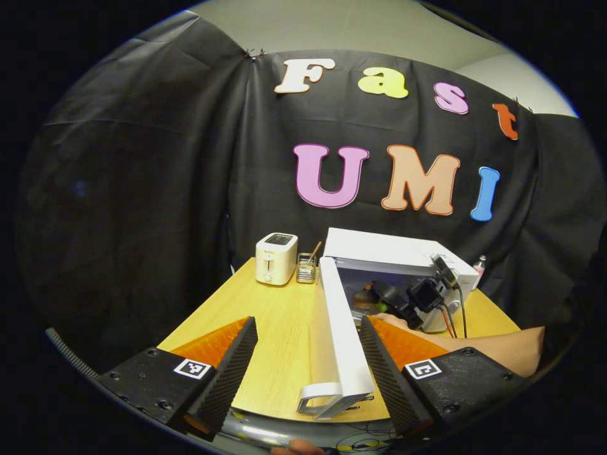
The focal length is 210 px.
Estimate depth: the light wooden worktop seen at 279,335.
about 42.6 cm

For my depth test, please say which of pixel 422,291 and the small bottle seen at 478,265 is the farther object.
the small bottle seen at 478,265

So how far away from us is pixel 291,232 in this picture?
about 85.3 cm

